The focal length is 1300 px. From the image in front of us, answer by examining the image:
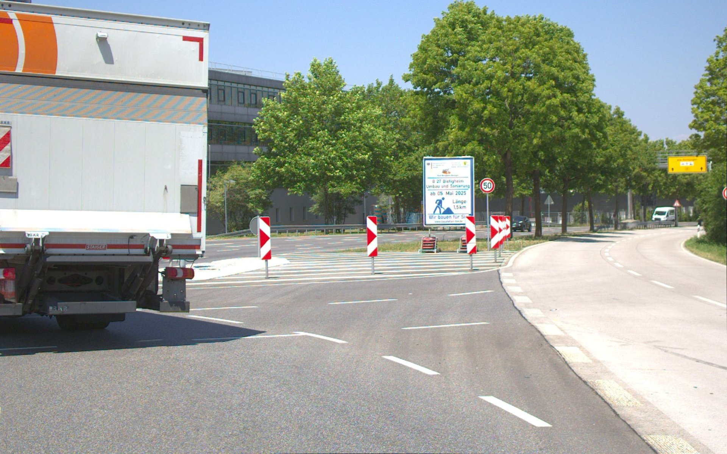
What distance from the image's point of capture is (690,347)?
1489cm

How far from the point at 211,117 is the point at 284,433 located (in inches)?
230

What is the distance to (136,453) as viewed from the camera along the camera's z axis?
8.04m

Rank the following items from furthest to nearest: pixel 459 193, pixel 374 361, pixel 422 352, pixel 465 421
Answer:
pixel 459 193 → pixel 422 352 → pixel 374 361 → pixel 465 421

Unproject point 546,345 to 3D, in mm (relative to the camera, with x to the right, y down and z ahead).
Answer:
(2133, 1404, 14896)

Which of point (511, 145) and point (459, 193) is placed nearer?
point (459, 193)

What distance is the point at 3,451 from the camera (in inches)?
320

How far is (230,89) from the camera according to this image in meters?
14.0

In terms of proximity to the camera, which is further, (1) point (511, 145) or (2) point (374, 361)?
(1) point (511, 145)

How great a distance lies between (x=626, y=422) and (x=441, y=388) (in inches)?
80.3

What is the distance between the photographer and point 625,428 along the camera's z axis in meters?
9.07

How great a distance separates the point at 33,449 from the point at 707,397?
220 inches

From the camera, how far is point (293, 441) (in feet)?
27.6

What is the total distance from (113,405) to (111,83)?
4360 mm

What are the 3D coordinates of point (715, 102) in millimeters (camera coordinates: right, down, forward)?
(18202, -6115, 66552)

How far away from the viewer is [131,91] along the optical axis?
13.4 meters

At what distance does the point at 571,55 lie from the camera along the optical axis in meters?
71.7

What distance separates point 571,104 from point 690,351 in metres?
55.7

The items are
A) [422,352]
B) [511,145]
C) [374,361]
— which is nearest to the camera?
[374,361]

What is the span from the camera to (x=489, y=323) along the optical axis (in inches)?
695

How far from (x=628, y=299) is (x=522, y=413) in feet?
45.1

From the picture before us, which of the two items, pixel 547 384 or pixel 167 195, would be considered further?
pixel 167 195

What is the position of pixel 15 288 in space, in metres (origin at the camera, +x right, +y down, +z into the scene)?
(-3.44, 0.65, 12.93)
